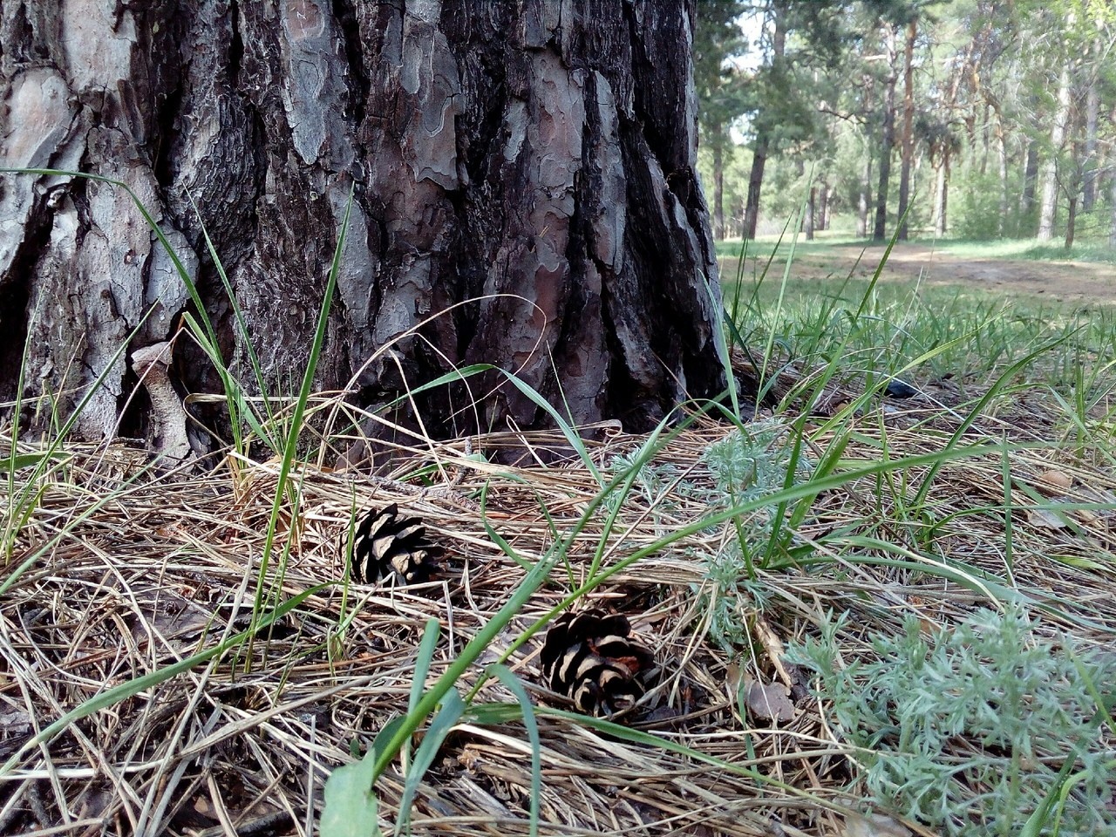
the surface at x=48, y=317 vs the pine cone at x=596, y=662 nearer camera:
the pine cone at x=596, y=662
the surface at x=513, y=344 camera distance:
0.431m
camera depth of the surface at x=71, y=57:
0.419m
